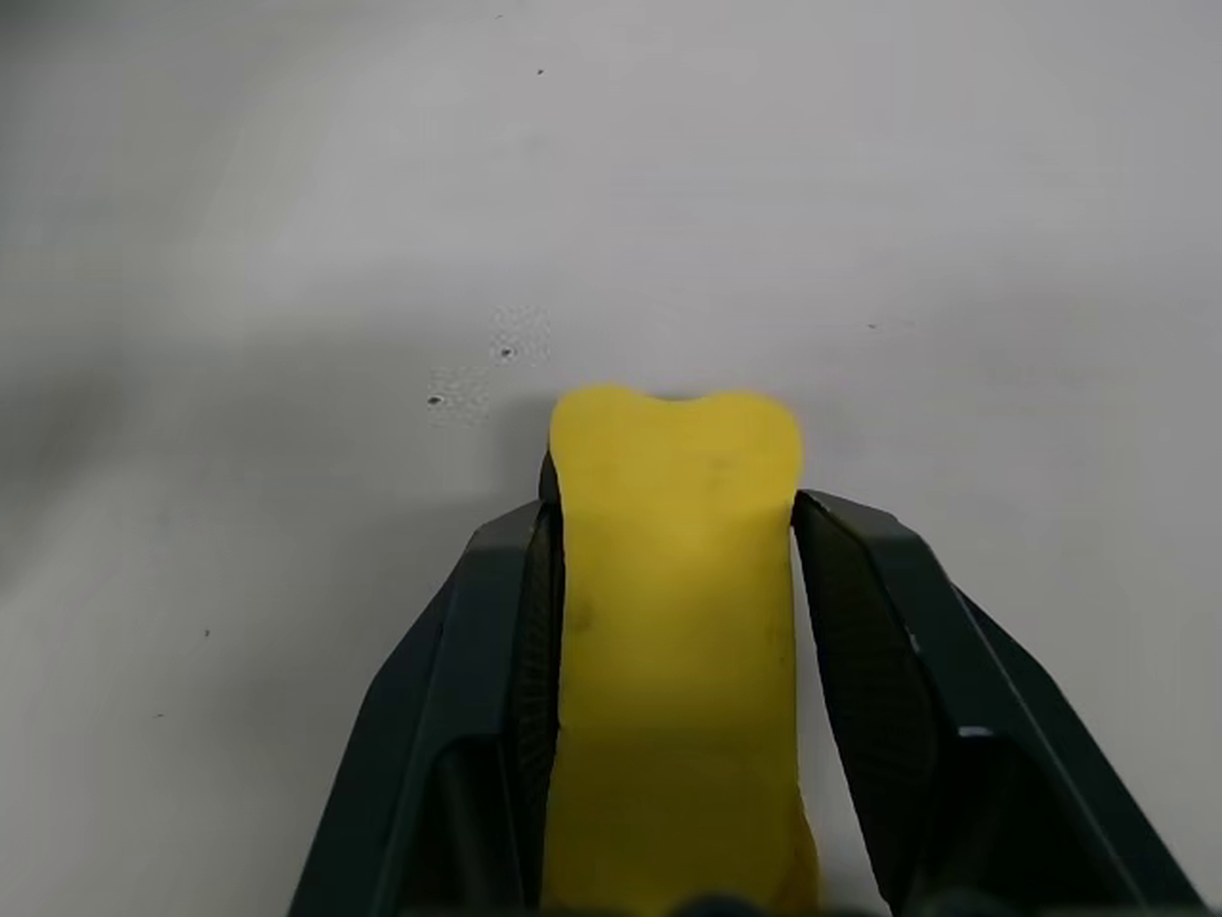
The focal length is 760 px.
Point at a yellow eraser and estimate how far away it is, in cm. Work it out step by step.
Position in the image: (671, 631)
Edges: (562, 651), (793, 651)
Size in pixels = 793 - 562 = 231 px
True size ≈ 2.7 cm
Depth = focal length × true size / size in pixels = 760 × 2.7 / 231 = 8.9 cm
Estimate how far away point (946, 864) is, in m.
0.065
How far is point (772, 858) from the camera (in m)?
0.076
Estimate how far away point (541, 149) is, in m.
0.146
